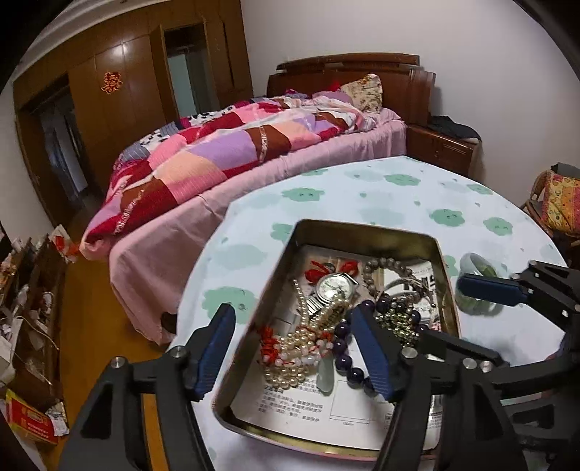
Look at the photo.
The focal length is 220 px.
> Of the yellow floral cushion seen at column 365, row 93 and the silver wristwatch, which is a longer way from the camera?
the yellow floral cushion
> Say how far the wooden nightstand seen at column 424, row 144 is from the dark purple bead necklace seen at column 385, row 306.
around 1619mm
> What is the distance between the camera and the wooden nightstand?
around 1268mm
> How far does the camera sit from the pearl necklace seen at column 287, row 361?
around 146mm
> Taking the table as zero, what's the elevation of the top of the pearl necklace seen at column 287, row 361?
around 22mm
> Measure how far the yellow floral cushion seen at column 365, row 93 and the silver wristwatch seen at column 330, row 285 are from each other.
around 1786mm
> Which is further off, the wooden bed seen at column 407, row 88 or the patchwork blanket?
the wooden bed
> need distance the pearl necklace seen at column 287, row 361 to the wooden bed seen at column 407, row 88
around 1888mm
